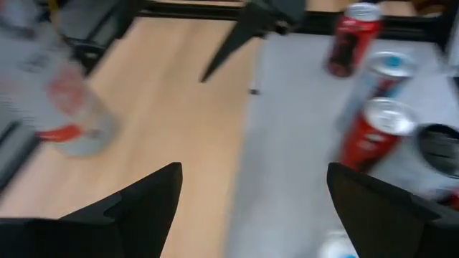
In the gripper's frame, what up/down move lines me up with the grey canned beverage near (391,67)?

up 3.2 centimeters

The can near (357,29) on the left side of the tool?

nope

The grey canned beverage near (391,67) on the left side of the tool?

nope

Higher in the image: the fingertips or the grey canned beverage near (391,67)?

the grey canned beverage near (391,67)

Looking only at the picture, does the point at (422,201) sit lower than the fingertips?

yep

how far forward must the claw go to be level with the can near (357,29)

32.1 centimeters

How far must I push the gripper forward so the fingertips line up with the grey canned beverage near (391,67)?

20.6 centimeters

